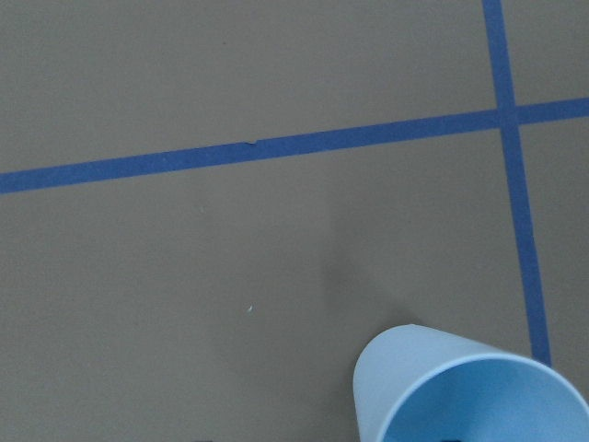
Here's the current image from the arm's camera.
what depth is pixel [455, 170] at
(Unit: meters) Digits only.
0.225
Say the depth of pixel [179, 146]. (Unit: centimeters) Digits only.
21.6
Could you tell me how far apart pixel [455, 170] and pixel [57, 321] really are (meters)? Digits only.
0.205
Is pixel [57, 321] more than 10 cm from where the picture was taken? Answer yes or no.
Yes
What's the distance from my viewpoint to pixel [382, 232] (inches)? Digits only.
8.7
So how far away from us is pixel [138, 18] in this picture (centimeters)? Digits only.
21.6
